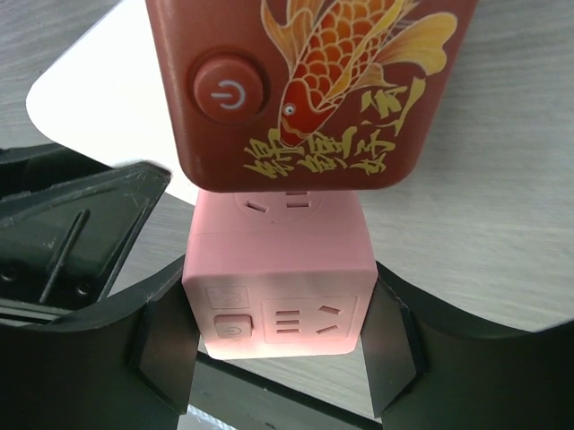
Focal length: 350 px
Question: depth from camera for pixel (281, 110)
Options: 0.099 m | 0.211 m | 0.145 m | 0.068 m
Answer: 0.068 m

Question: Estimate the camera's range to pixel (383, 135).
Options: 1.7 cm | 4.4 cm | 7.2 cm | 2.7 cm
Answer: 7.2 cm

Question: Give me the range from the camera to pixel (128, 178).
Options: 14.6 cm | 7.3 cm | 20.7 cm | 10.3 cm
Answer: 14.6 cm

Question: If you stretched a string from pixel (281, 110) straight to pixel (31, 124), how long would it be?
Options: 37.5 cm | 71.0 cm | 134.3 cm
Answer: 37.5 cm

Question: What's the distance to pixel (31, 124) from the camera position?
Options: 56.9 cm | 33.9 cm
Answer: 33.9 cm

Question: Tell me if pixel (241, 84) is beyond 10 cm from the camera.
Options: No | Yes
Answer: No

